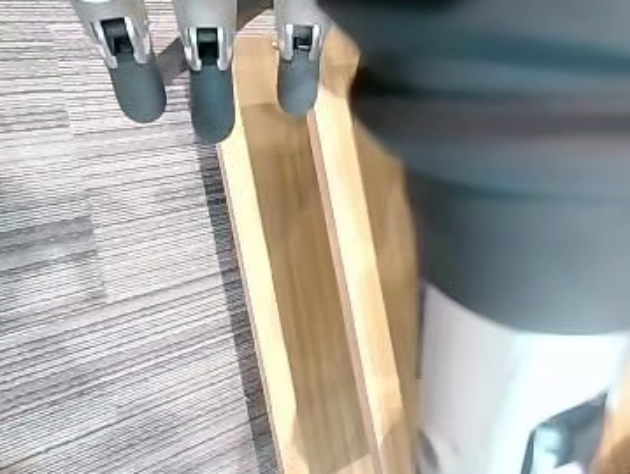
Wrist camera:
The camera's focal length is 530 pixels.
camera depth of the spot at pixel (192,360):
23.4 in
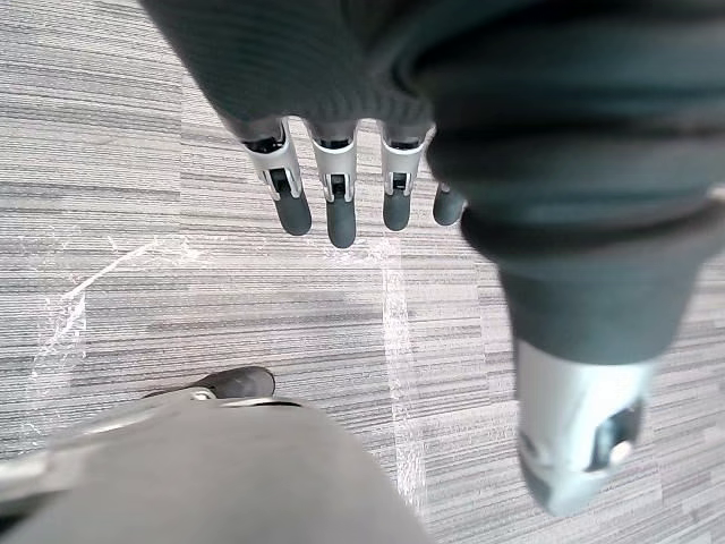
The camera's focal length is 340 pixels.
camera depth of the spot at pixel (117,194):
18.3 in
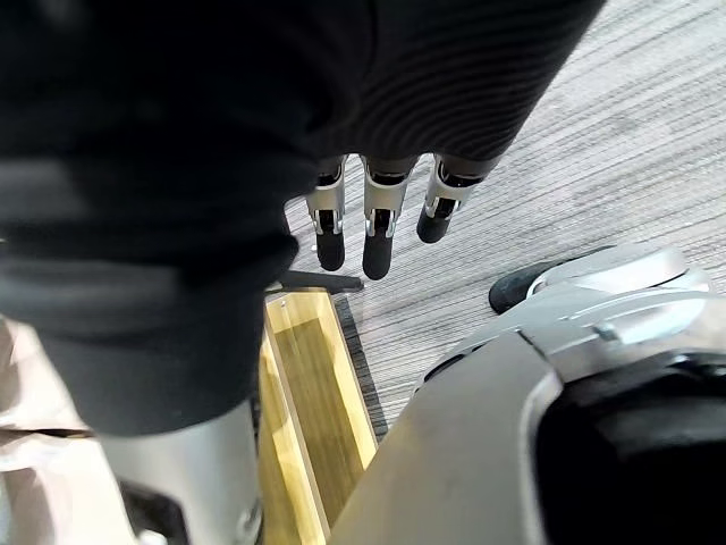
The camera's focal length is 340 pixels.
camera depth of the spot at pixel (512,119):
3.1 in
